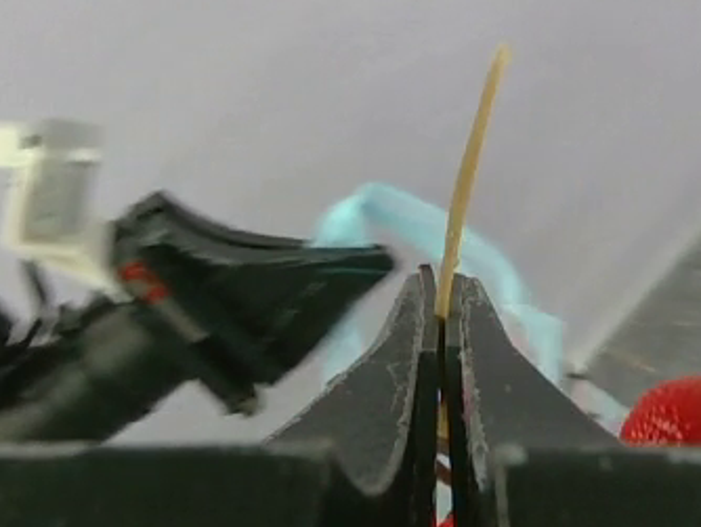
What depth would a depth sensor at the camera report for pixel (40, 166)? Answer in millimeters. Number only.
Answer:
347
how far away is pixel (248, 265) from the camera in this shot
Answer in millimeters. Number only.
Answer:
387
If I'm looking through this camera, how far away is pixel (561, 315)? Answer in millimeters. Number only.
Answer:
832
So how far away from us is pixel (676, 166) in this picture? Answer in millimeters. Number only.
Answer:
794
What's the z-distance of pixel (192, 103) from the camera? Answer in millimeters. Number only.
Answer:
671
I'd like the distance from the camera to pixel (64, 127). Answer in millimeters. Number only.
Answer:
353
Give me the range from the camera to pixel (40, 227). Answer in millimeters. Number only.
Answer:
350
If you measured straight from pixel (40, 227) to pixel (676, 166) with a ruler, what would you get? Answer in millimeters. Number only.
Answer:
640
